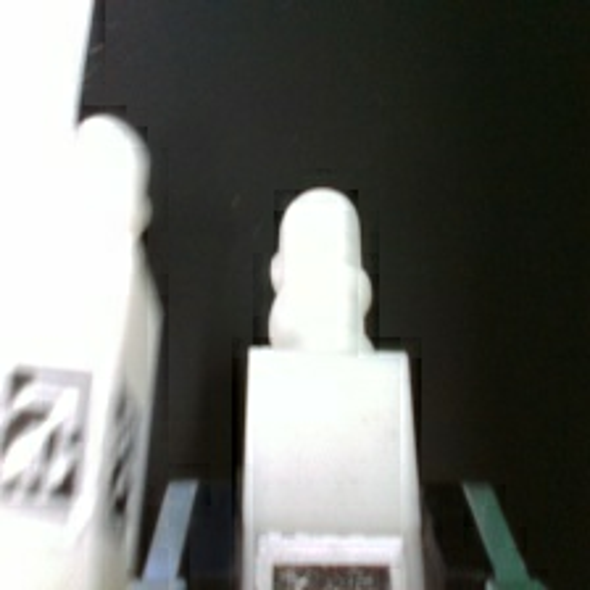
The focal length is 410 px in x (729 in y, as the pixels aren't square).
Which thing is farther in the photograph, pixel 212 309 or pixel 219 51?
pixel 219 51

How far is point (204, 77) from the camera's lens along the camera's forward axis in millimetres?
149

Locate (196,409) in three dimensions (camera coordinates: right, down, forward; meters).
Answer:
(-0.029, 0.019, 0.117)

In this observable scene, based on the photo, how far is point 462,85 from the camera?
159 mm

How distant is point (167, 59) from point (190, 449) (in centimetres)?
8.1

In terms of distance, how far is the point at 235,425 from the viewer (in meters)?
0.117

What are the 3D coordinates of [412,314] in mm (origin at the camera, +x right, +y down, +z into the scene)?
(36, 4, 131)

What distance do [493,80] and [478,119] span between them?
1.5cm

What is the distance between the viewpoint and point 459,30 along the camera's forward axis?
168 mm

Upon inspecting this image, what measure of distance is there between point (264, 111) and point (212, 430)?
6.7cm

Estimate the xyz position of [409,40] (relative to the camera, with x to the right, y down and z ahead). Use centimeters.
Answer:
(4.3, -5.5, 16.3)

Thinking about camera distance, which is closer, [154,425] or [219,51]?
[154,425]

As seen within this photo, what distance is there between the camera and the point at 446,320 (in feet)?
0.432

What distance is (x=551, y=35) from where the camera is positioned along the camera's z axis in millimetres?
171

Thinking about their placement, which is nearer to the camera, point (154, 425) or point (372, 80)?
point (154, 425)

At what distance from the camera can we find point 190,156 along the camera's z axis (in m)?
0.140

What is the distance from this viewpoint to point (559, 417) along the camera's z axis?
126mm

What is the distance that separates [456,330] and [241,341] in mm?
67

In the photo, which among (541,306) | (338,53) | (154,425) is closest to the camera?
(154,425)

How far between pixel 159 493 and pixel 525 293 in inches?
4.64

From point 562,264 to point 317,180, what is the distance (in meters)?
0.084

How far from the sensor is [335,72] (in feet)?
0.510

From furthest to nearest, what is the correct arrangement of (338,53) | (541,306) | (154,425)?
(338,53)
(541,306)
(154,425)
